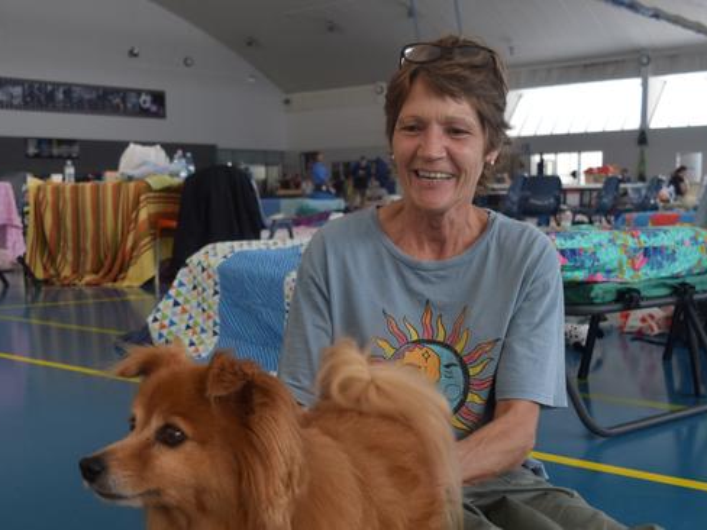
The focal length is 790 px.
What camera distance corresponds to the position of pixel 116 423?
3.16 metres

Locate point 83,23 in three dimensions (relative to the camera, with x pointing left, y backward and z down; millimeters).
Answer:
(7146, -20670, -6380)

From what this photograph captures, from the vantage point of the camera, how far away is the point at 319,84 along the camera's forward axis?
25854 mm

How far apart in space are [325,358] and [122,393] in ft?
8.62

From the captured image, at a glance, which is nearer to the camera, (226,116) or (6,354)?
(6,354)

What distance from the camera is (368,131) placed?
82.2 feet

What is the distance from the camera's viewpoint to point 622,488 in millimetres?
2481

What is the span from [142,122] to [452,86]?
72.3 ft

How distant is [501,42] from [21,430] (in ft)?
62.4

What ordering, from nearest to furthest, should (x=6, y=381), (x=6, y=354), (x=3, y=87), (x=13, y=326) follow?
(x=6, y=381) → (x=6, y=354) → (x=13, y=326) → (x=3, y=87)

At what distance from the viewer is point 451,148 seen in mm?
1507

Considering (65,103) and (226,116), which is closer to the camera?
(65,103)

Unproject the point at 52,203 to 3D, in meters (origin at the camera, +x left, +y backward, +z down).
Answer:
(3.33, -8.65, -0.68)

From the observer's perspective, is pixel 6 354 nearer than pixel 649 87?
Yes

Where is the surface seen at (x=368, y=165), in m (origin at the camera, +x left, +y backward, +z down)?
(-0.36, -18.75, -2.36)

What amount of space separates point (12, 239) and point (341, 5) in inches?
572

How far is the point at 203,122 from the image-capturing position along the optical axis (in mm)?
24023

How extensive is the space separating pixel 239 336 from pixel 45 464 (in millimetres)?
1307

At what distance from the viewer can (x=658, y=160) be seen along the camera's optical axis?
801 inches

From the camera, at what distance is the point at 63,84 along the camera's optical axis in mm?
20314

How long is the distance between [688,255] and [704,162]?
17948mm

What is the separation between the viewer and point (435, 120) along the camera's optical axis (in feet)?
4.95

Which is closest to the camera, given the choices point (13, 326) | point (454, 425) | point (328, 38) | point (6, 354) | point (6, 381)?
point (454, 425)
